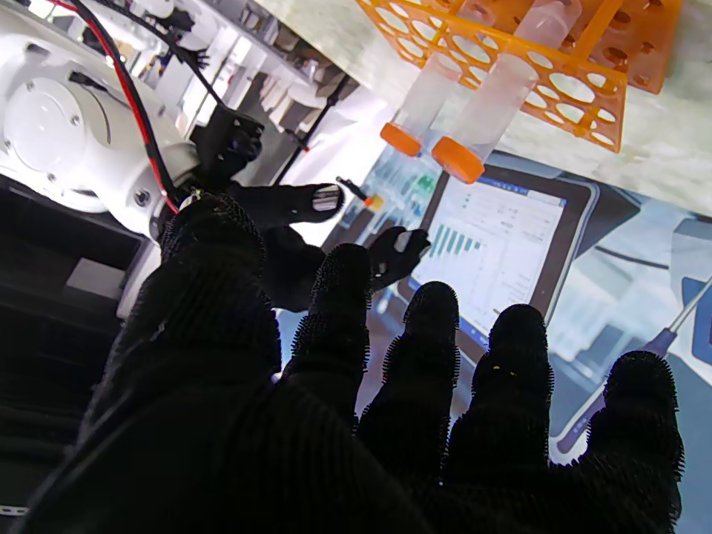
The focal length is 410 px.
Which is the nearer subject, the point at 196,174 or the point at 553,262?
the point at 196,174

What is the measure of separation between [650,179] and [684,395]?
290 mm

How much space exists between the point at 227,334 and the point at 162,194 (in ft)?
0.806

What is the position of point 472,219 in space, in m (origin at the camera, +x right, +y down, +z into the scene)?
(0.251, -0.101, 0.853)

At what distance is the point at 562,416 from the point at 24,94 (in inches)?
26.93

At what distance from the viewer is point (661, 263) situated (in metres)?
0.557

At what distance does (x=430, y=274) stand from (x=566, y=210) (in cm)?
30.1

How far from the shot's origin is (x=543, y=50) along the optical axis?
0.687 feet

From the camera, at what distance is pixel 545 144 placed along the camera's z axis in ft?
1.673

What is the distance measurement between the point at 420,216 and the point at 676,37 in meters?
0.753

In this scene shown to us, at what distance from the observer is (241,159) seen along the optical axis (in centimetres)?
30.4

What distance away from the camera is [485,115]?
24.6cm

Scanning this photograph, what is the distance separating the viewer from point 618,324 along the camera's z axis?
0.569 m

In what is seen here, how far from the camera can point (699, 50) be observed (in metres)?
0.204

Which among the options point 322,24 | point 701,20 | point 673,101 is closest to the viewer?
point 701,20

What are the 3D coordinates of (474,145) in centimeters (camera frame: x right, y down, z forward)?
(7.6, -7.7, 25.2)

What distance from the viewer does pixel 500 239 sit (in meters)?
0.785

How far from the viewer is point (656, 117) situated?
291mm

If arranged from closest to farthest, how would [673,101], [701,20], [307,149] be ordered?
[701,20] → [673,101] → [307,149]

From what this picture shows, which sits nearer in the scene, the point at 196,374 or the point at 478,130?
the point at 196,374

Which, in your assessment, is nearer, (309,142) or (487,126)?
(487,126)

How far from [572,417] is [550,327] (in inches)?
5.70

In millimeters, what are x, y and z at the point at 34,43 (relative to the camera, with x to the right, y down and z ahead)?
(-205, -143, 273)
